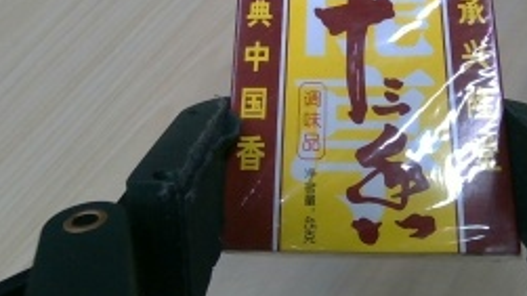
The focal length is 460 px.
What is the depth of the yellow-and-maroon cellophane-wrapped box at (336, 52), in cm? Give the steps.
Physical size ≈ 5.1 cm
Edges: (236, 52), (496, 52)
Apparent size = 496 − 236 = 260 px
Distance from the camera = focal length × physical size ÷ apparent size = 460 × 5.1 ÷ 260 = 9.0 cm
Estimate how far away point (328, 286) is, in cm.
16.8
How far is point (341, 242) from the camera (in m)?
0.080
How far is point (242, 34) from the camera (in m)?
0.092
